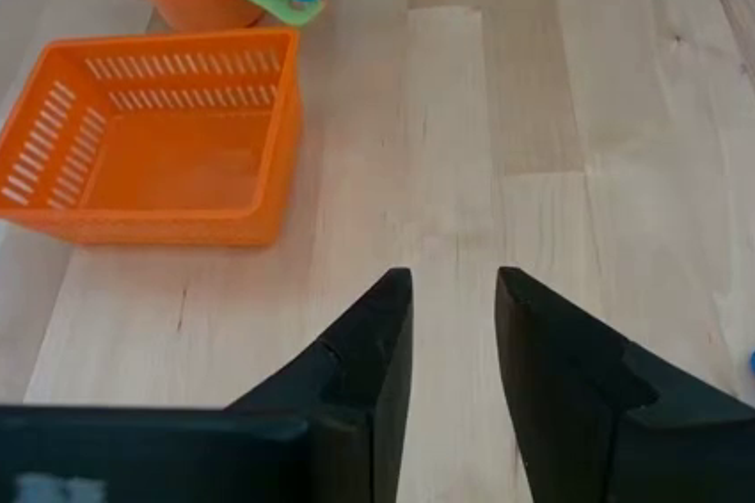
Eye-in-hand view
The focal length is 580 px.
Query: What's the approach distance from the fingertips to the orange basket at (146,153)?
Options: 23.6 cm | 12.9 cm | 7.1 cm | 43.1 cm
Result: 23.6 cm
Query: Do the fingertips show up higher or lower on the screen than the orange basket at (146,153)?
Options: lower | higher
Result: lower
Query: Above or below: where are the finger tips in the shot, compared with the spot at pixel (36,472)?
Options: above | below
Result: above
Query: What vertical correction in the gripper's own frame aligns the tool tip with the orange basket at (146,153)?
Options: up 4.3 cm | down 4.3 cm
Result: down 4.3 cm
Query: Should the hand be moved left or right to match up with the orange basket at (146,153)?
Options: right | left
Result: left
